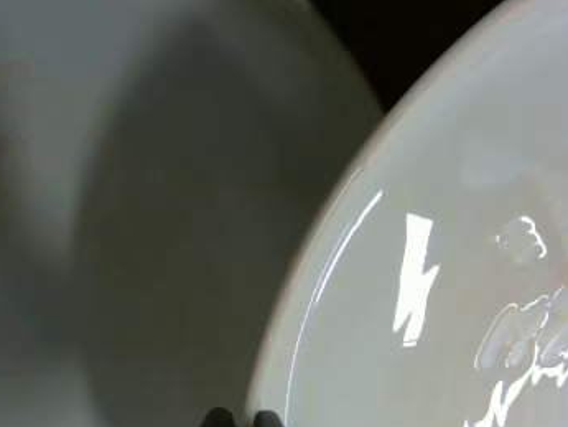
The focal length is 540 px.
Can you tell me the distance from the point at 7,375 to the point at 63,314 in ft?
0.07

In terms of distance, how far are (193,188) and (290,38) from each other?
0.04 meters

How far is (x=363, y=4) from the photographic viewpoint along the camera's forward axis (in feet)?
0.38

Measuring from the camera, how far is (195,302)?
124mm

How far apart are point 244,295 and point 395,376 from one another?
0.04 metres

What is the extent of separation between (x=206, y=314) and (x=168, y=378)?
0.02m

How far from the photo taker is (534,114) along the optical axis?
102mm

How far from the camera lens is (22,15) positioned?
0.350 ft

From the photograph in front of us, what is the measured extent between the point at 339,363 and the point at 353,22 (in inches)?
2.78

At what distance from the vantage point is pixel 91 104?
11.3 centimetres

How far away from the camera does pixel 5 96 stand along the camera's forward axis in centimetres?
11.0

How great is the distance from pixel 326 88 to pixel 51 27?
0.06 metres

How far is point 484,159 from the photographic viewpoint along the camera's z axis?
0.334ft

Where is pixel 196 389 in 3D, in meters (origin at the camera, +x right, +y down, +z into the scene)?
(-0.022, 0.044, 0.129)

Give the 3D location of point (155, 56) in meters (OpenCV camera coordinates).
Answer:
(-0.027, -0.033, 0.113)

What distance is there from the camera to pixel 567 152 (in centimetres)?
10.4

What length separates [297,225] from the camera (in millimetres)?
121

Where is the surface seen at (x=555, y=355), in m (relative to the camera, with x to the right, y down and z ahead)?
(0.057, 0.030, 0.115)
